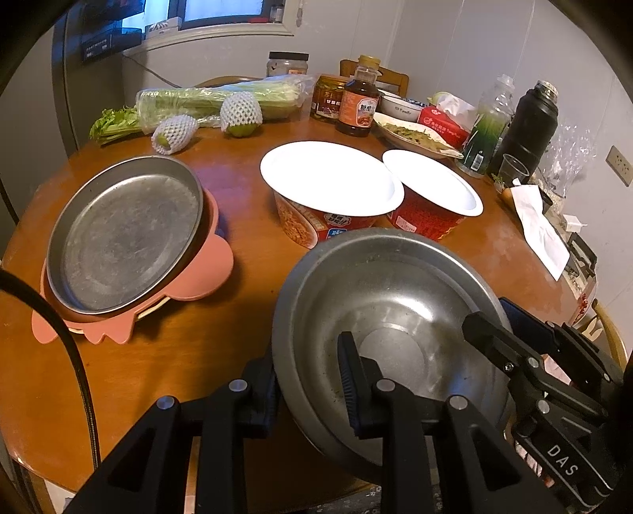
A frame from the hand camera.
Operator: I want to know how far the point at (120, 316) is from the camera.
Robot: 9.6 cm
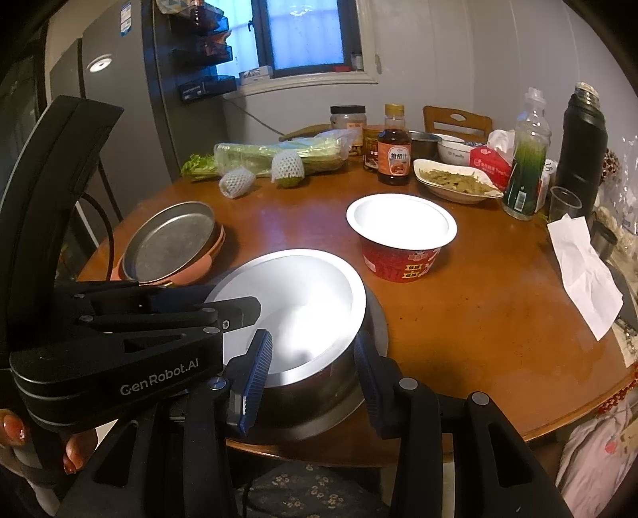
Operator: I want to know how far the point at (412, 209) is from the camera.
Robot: 25.2 cm
